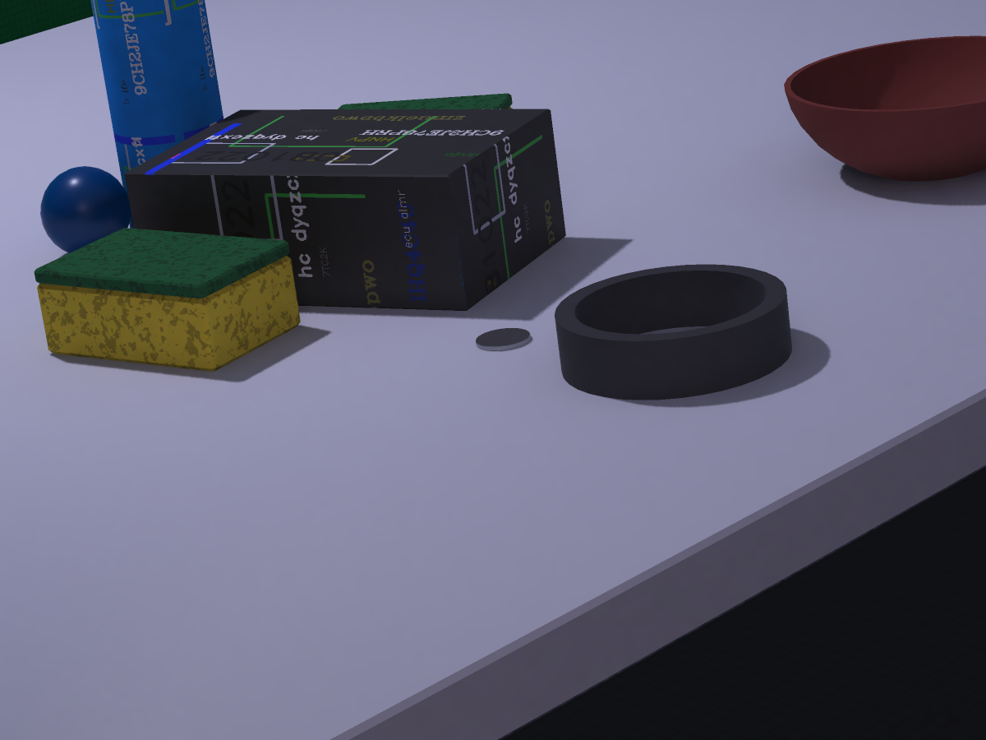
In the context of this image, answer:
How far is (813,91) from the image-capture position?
1415mm

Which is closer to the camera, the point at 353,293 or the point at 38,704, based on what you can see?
the point at 38,704

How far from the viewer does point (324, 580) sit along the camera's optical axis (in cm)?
101.1

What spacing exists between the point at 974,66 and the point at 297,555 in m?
0.54

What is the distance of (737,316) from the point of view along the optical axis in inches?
47.29

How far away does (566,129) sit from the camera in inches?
60.43

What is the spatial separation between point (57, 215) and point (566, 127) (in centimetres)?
28.4

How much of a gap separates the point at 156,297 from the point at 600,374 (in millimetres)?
207

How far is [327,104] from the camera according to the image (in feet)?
5.42

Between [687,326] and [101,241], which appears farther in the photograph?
[101,241]

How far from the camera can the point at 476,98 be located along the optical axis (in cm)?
147.4

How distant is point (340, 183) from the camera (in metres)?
1.27

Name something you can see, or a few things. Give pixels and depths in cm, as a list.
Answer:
- box (369, 198): 127.1 cm
- ball (84, 207): 139.8 cm

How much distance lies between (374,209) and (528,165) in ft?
0.27

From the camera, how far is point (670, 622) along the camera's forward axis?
0.99 metres

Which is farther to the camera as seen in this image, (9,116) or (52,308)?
(9,116)

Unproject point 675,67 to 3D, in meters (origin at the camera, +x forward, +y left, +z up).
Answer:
(1.632, -0.100, 0.166)

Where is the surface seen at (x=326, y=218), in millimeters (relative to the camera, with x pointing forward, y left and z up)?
(1284, 72, 65)
